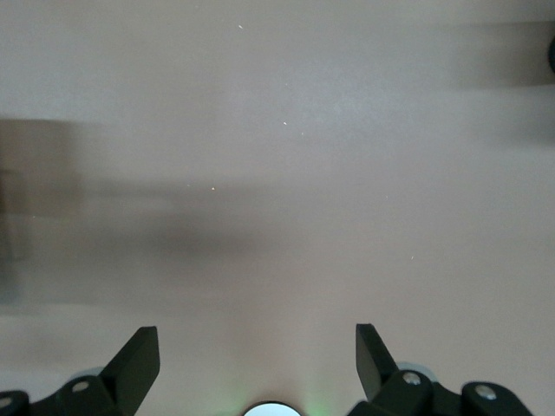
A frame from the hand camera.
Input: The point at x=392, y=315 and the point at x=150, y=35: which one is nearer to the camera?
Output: the point at x=150, y=35
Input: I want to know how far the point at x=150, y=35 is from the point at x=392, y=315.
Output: 26.2 in
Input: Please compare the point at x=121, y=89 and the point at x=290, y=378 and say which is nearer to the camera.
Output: the point at x=121, y=89
